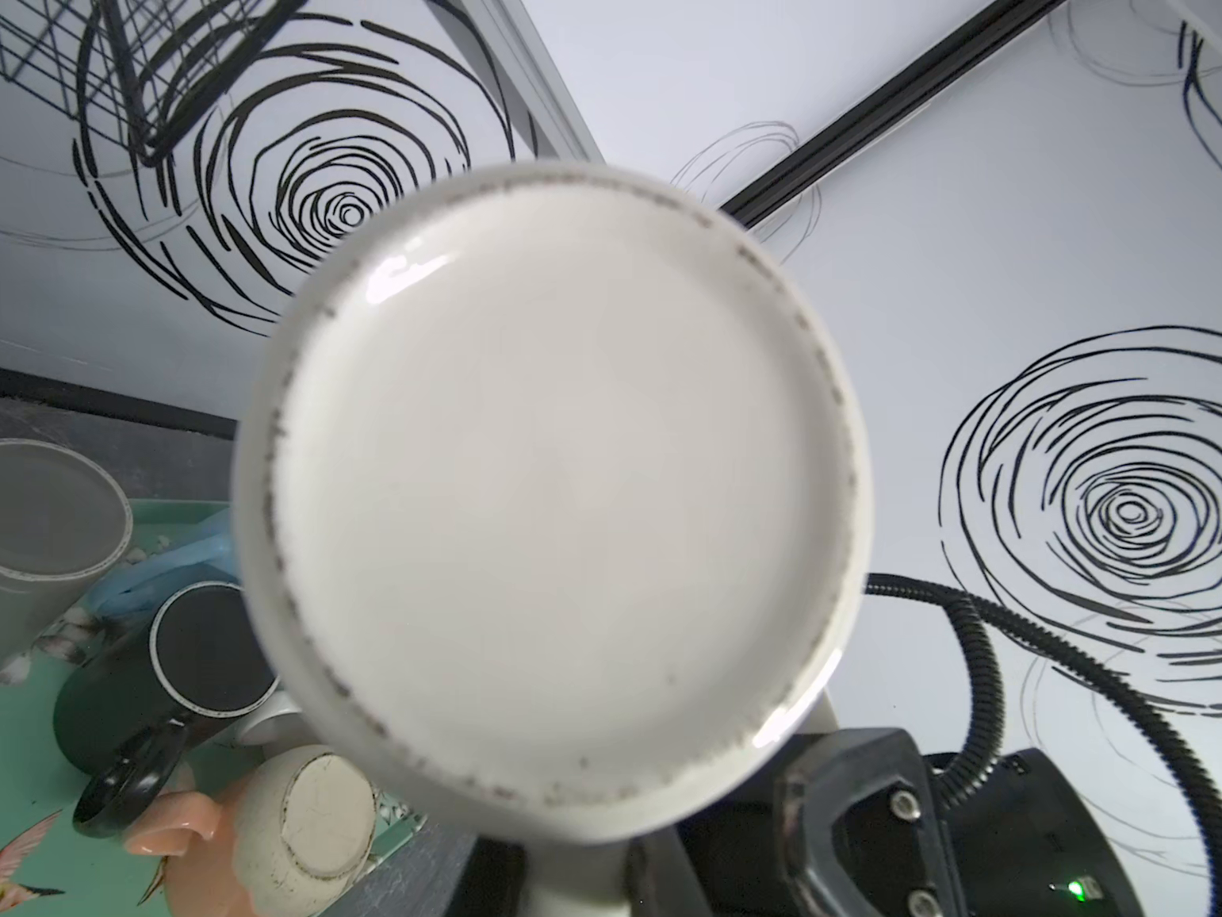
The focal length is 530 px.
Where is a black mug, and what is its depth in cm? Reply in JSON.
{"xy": [182, 676], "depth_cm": 29.2}
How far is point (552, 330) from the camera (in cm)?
6.0
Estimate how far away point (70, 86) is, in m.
0.295
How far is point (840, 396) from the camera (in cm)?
6.3
